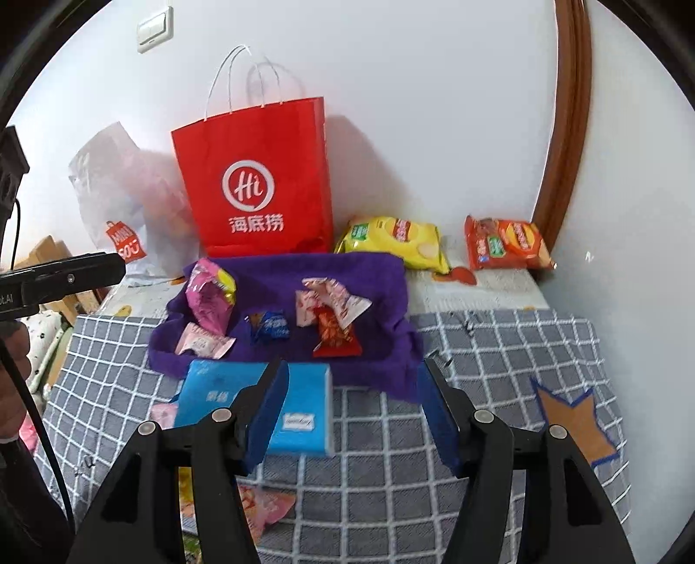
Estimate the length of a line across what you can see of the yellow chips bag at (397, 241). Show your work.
True size ≈ 16.4 cm
Endpoints: (346, 233), (441, 249)
Size in pixels = sqrt((441 - 346)^2 + (249 - 233)^2) = 96 px
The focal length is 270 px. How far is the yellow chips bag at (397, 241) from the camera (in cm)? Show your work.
Depth = focal length * true size / size in pixels = 270 * 16.4 / 96 = 46.1 cm
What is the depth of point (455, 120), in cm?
37.9
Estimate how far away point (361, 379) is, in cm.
27.8
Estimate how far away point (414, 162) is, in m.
0.438
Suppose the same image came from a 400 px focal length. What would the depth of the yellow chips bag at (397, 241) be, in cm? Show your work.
Depth = focal length * true size / size in pixels = 400 * 16.4 / 96 = 68.3 cm
